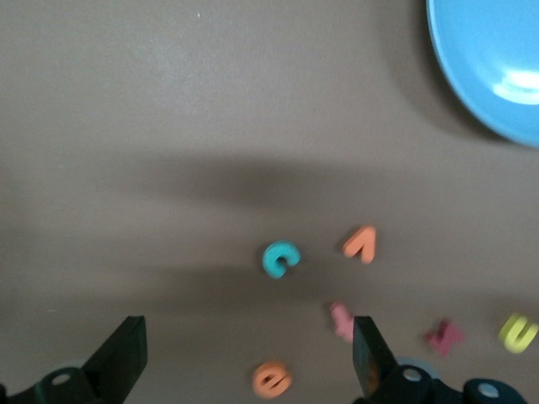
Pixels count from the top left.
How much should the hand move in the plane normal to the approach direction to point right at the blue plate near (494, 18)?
Go 16.0 cm to the right and 17.2 cm up.
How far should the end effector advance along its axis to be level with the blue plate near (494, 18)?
8.8 cm from the fingertips.
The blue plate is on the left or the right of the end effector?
Right for the blue plate.
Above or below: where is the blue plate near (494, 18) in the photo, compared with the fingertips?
In the photo, the blue plate near (494, 18) is above the fingertips.
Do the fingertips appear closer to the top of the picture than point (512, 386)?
Yes.
